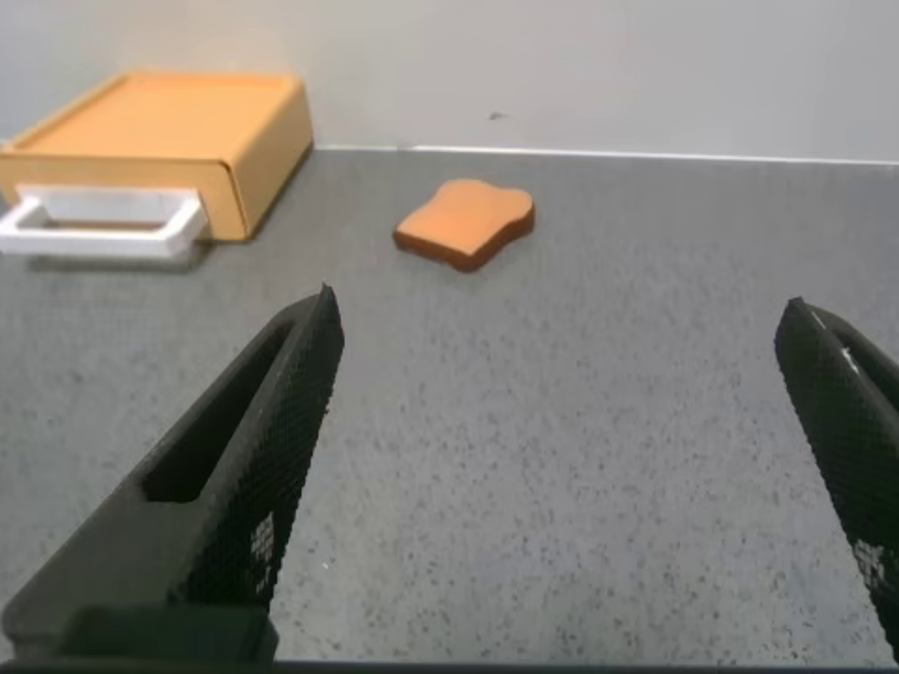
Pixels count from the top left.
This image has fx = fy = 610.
Prompt: What is the real-world size of the white handle at its longest?
A. 0.311 meters B. 0.154 meters
Response: B.

